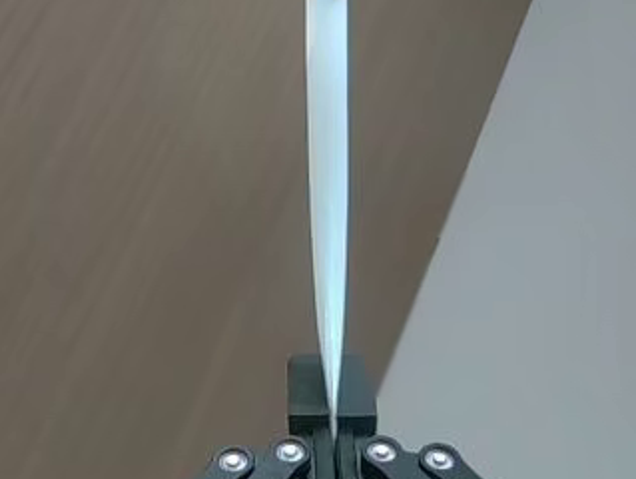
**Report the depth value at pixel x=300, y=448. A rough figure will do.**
around 16cm

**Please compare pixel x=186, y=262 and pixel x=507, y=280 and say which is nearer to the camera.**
pixel x=186, y=262

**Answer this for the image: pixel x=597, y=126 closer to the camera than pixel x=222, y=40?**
nope

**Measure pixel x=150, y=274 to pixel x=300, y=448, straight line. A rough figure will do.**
around 22cm

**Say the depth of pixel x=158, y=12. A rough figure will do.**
around 33cm

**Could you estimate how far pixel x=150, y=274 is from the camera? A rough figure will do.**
around 36cm

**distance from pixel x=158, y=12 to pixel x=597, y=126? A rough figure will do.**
around 35cm

